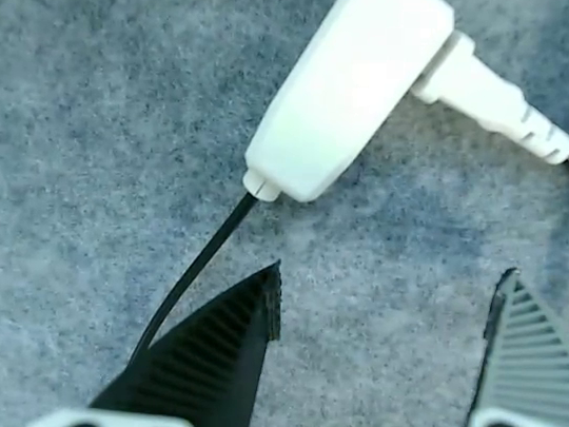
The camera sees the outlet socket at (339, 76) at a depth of 10 cm.
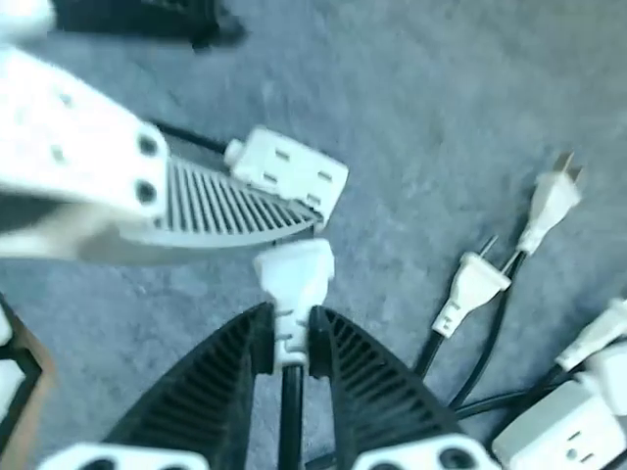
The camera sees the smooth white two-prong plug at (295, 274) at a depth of 14 cm.
